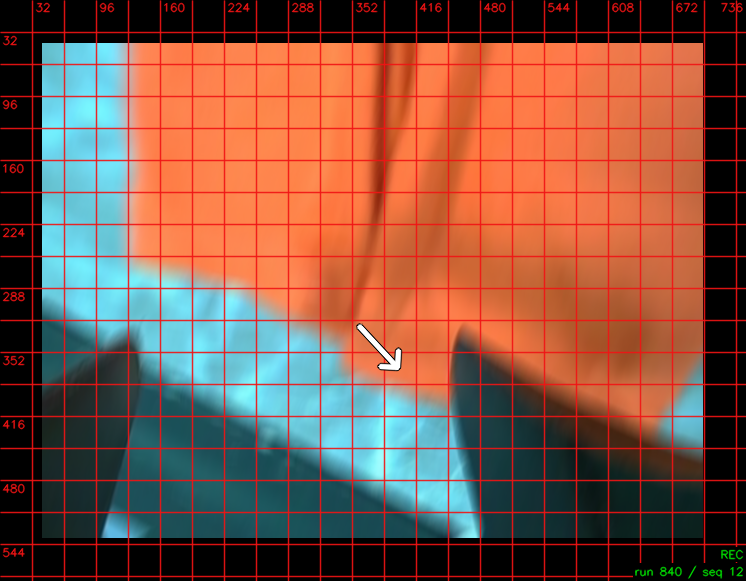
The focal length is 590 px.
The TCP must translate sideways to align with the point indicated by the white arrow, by 3.5 cm to the right.
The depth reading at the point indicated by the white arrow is 21.2 cm.
